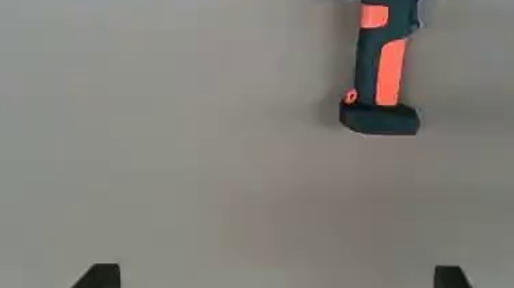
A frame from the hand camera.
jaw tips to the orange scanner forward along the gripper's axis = 347 mm
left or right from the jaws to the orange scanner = Right
